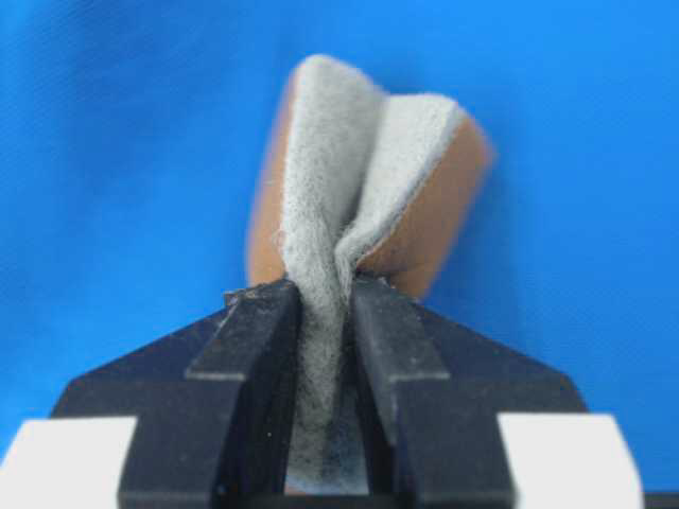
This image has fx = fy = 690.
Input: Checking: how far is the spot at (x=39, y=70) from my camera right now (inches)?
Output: about 7.4 in
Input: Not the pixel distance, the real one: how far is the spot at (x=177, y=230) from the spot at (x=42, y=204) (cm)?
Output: about 3.7 cm
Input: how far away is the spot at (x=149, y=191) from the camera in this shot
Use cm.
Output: about 18.3 cm
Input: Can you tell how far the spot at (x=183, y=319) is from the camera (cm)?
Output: about 17.4 cm
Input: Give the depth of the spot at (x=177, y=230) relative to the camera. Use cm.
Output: about 18.0 cm
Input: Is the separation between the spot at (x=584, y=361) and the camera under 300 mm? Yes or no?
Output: yes
